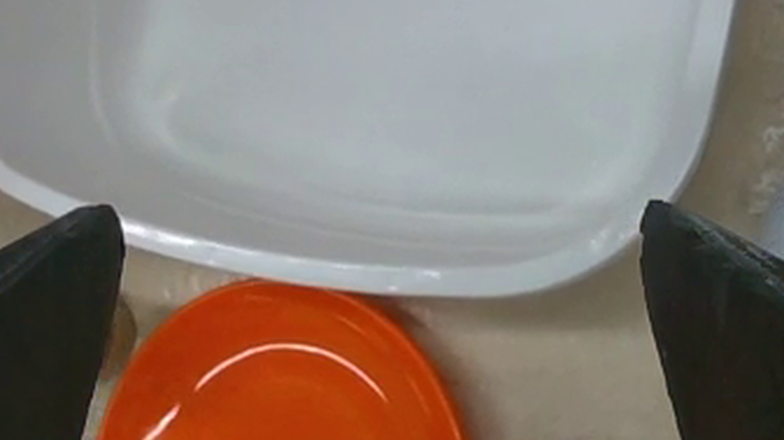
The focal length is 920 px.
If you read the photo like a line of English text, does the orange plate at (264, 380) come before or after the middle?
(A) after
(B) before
B

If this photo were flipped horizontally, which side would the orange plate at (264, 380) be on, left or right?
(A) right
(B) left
A

